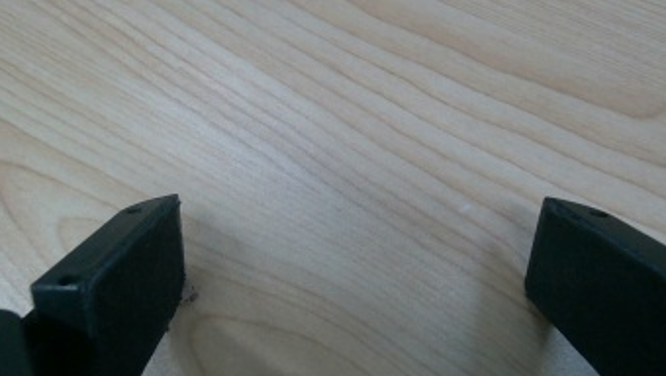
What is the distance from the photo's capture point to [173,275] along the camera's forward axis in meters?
0.083

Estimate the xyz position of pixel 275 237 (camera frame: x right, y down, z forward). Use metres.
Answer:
(-0.015, 0.013, 0.106)

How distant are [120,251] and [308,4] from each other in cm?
11.5

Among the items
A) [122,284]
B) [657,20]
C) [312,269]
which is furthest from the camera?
[657,20]

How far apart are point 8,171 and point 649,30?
0.666 ft

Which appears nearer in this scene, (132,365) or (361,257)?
(132,365)

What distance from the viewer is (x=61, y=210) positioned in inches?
4.25

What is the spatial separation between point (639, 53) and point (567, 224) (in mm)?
97

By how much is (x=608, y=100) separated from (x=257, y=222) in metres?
0.110

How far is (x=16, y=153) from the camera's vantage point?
0.381 feet

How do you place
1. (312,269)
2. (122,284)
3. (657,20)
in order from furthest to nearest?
(657,20), (312,269), (122,284)

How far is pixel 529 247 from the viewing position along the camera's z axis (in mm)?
107

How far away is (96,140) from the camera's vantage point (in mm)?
119

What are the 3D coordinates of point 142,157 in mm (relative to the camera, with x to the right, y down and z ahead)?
(-53, -8, 117)

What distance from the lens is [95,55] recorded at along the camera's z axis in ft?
0.443

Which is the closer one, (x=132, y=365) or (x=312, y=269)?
(x=132, y=365)

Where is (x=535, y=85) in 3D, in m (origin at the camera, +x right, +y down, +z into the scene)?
(0.062, -0.031, 0.134)

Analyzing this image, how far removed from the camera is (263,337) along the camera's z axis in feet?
0.311

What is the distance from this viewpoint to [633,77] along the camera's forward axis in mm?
136

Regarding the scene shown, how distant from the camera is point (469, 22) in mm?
147

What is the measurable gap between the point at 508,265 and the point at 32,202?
0.406 ft

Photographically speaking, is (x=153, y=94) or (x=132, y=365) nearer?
(x=132, y=365)

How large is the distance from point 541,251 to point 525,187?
34mm
